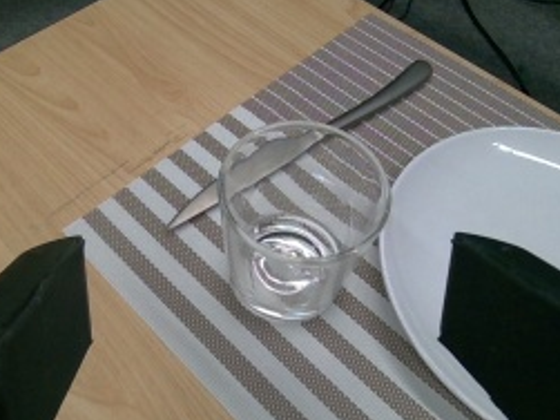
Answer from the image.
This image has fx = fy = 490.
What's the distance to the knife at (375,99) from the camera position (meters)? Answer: Its depth is about 0.35 m.
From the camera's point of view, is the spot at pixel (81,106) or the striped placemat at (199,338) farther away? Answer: The more distant is the spot at pixel (81,106).
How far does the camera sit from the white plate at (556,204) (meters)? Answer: Around 0.32 m.
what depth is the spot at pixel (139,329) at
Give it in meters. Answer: I'd say 0.25 m.
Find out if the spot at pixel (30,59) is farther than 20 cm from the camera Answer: Yes.
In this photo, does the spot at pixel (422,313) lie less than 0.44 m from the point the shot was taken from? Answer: Yes.
